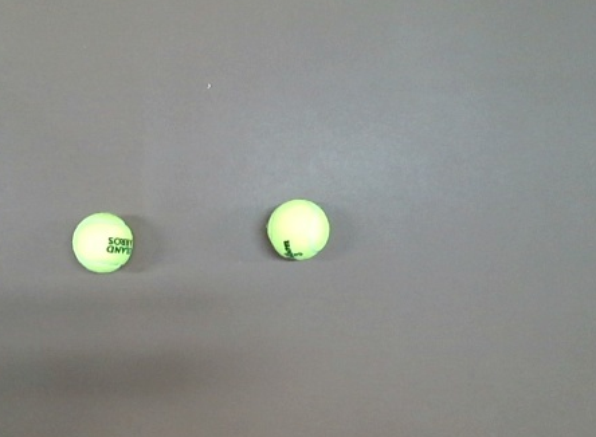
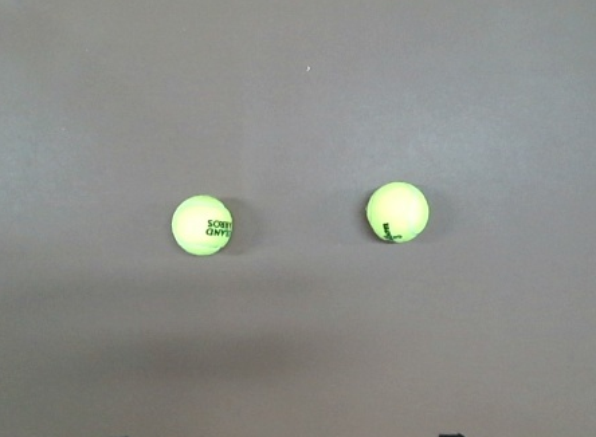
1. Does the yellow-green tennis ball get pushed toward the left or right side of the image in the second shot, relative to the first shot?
right
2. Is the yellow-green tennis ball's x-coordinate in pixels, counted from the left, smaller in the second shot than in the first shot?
no
